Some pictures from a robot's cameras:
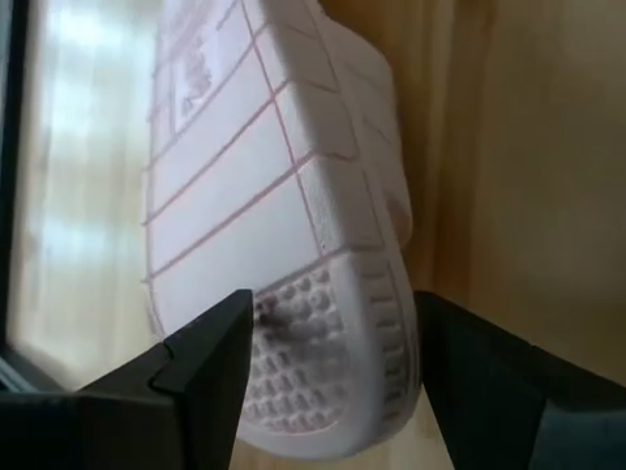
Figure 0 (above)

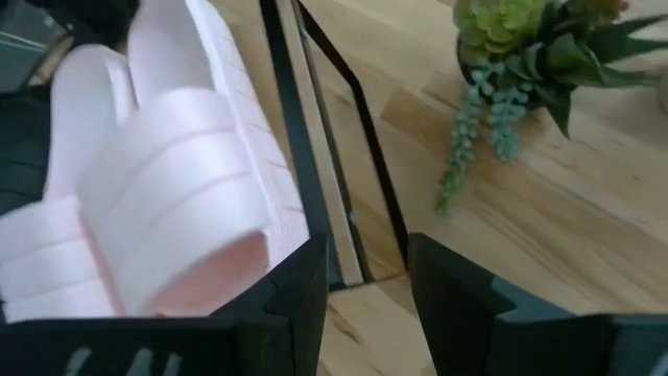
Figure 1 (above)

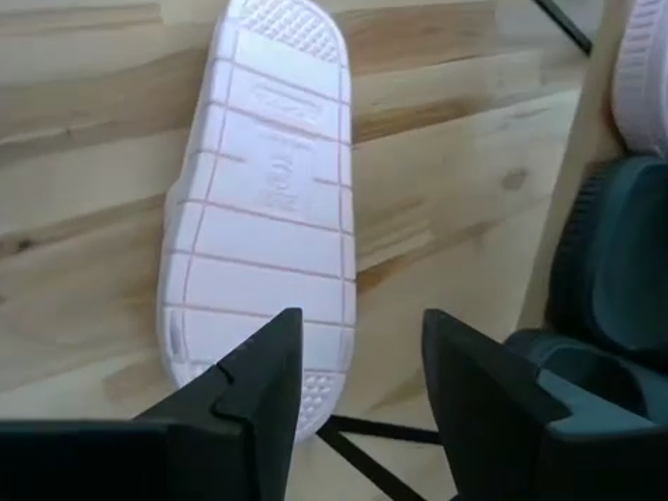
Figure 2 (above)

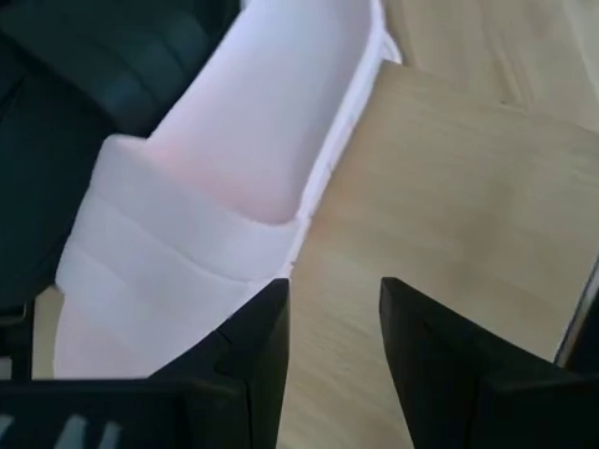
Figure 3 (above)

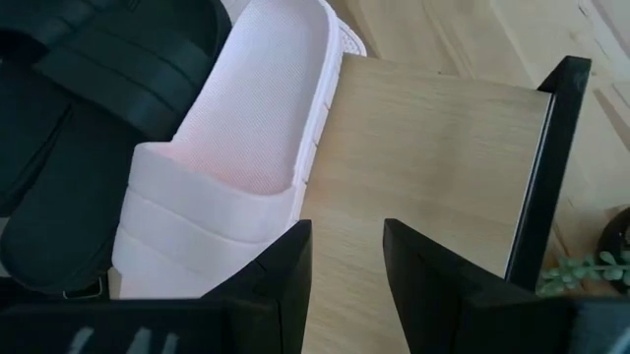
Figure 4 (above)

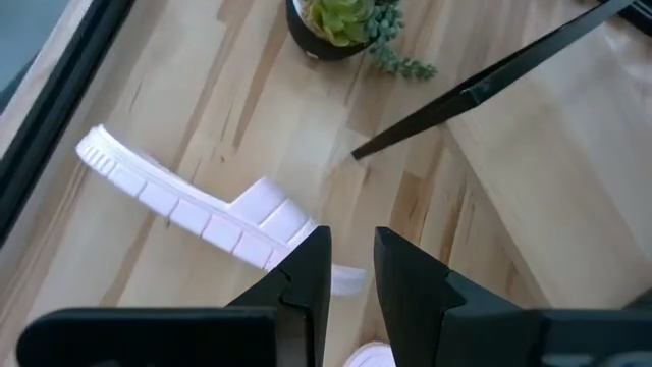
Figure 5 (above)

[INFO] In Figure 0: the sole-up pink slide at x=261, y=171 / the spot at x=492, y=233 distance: 8.0 cm
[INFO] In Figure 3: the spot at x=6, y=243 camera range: 20.5 cm
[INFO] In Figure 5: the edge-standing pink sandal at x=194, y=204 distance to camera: 22.7 cm
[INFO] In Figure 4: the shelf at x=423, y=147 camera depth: 19.8 cm
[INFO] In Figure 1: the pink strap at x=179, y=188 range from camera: 15.4 cm
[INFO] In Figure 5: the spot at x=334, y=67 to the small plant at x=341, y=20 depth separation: 7.8 cm
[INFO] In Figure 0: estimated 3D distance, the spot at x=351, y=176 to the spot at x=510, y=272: 7.1 cm
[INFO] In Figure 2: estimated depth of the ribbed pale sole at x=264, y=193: 23.1 cm
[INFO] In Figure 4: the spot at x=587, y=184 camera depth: 30.7 cm
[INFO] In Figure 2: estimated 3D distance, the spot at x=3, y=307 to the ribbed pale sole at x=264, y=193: 14.5 cm
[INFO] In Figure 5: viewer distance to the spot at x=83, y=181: 28.4 cm
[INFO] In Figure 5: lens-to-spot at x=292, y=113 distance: 35.1 cm
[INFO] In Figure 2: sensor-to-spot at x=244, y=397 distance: 6.4 cm
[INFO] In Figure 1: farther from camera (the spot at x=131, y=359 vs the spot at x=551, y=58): The spot at x=551, y=58
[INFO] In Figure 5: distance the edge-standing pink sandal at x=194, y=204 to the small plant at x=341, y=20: 20.4 cm
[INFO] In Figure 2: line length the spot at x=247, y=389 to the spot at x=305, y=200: 18.2 cm
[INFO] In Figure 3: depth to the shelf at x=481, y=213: 19.2 cm
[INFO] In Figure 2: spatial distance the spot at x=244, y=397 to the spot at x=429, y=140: 33.3 cm
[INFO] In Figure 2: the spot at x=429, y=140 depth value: 36.5 cm
